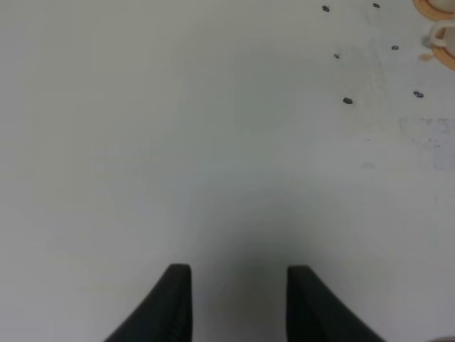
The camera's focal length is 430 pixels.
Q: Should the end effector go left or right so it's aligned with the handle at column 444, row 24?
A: right
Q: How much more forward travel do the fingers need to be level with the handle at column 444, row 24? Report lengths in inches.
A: 13.7
